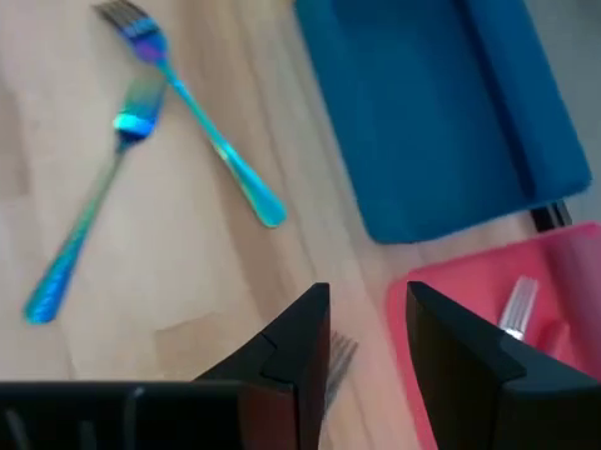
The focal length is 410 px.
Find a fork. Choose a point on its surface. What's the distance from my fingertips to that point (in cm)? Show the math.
Where the fingertips would meet: pixel (374, 296), depth ≈ 10.9 cm
Fork: pixel (134, 123), depth ≈ 27.5 cm
Ahead = object depth − fingertip depth = 27.5 − 10.9 = 16.6 cm
Right of the fingertips ≈ -14.7 cm
Down from the fingertips ≈ -9.0 cm
Total distance = √(ahead² + right² + down²) = √(16.6² + (-14.7)² + (-9.0)²) = 23.9 cm
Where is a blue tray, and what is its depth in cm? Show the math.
Pixel: (463, 154)
Opposite edges: (334, 130), (546, 61)
Apparent size = √((546 − 334)² + (130 − 61)²) = 223 px
Physical size ≈ 19.0 cm
Distance from the camera = focal length × physical size ÷ apparent size = 410 × 19.0 ÷ 223 = 34.9 cm
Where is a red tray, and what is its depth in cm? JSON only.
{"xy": [585, 329], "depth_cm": 34.9}
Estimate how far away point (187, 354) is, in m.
0.260
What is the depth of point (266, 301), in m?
0.285
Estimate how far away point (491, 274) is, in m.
0.351
